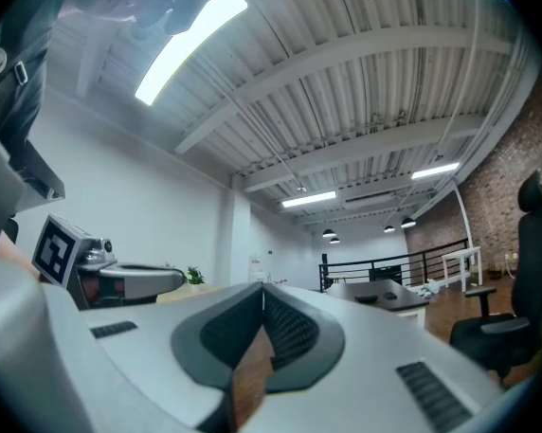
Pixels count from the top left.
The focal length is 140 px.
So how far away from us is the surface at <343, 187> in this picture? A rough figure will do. Roughly 383 centimetres.
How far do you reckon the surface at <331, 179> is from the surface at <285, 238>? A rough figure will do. Roughly 271 centimetres.
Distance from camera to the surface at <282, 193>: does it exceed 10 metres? No.
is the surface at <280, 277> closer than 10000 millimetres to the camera Yes.
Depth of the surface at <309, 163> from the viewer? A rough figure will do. Roughly 245 centimetres.
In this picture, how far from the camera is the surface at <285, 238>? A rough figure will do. Roughly 527 centimetres.
